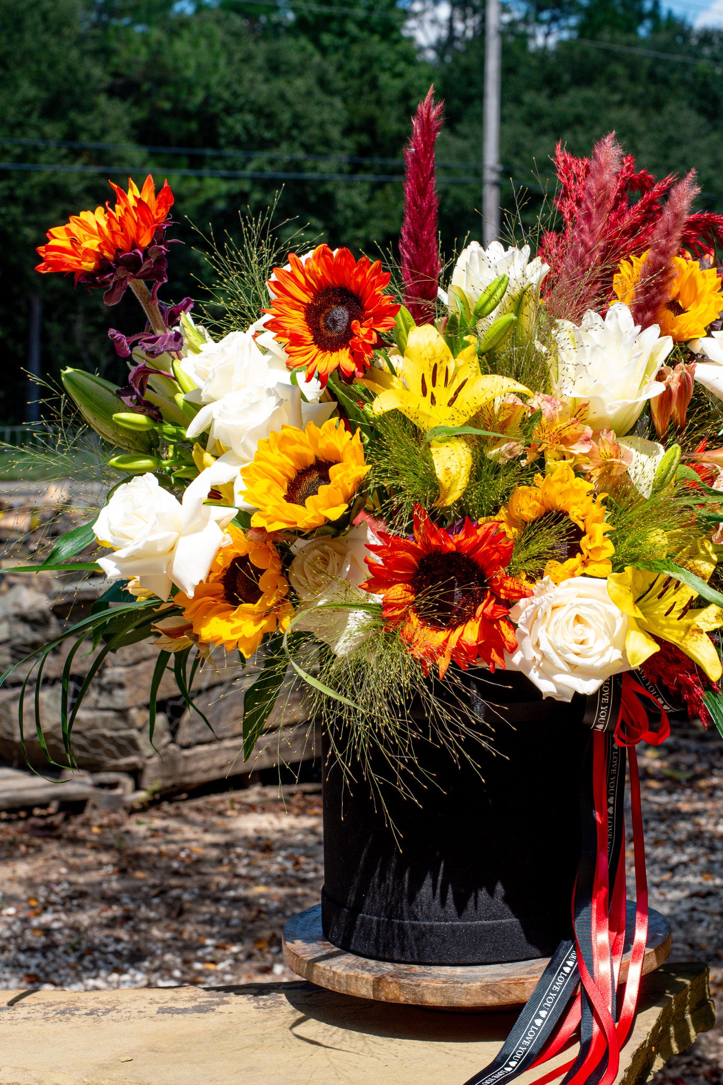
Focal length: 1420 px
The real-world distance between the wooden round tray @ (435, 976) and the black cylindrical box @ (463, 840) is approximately 10.8 cm.
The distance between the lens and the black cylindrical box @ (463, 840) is 114.7 cm.
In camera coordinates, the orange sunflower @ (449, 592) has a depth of 103.2 cm.
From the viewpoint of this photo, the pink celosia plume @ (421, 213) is 110.7 cm away.
